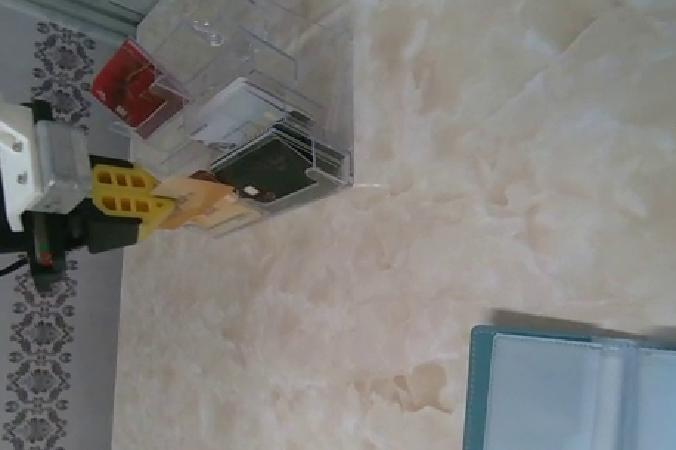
Q1. Would you be wrong to say the red card near (130, 80) is in neither the centre nor the right of the picture?
Options: no | yes
A1. no

Q2. Would the red card near (130, 80) be cut away before the middle if you cropped the photo bit by bit from its right side?
Options: no | yes
A2. no

Q3. Which has less clearance from the photo's bottom edge, the black card near (275, 165) or the red card near (130, 80)?
Options: the red card | the black card
A3. the black card

